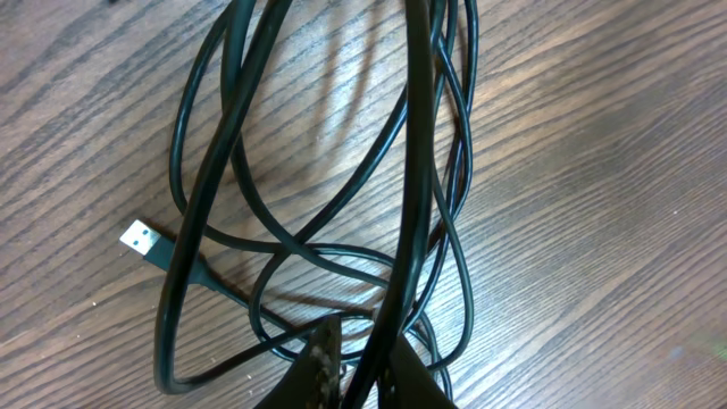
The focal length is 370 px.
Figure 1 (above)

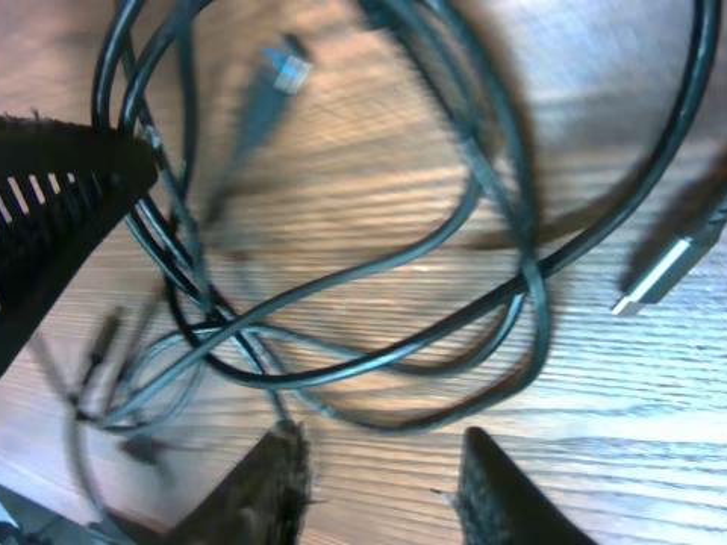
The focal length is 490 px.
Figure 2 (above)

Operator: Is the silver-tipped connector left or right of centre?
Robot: right
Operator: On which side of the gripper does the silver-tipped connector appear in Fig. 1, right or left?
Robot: left
